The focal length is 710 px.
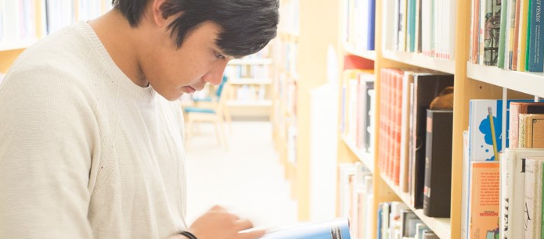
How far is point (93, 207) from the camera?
101cm

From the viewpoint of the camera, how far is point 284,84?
7.06 meters

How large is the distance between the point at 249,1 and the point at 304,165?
12.5ft

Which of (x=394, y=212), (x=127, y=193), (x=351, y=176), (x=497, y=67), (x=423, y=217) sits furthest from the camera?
(x=351, y=176)

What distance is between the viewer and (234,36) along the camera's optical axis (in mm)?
1068

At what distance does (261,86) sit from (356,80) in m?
8.22

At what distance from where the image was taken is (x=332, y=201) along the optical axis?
161 inches

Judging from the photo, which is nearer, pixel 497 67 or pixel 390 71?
pixel 497 67

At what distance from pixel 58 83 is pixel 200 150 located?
7246mm

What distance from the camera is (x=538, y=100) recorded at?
156cm

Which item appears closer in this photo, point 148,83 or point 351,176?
point 148,83

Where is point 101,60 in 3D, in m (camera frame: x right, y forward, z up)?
(-0.25, 1.04, 0.09)

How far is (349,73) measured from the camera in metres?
2.97

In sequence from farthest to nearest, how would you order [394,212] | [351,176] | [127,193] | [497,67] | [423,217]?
[351,176], [394,212], [423,217], [497,67], [127,193]

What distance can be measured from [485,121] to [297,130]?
12.4 ft

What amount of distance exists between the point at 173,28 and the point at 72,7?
3456 millimetres

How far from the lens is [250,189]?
6.01 m

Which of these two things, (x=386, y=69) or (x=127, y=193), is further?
(x=386, y=69)

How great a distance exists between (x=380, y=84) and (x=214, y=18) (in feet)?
4.16

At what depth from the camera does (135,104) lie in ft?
3.58

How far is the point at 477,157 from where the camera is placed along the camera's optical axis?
1373 millimetres

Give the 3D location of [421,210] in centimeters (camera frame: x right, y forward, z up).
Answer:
(37, 178, -23)

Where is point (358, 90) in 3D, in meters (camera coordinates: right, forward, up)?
(0.33, 2.73, 0.11)
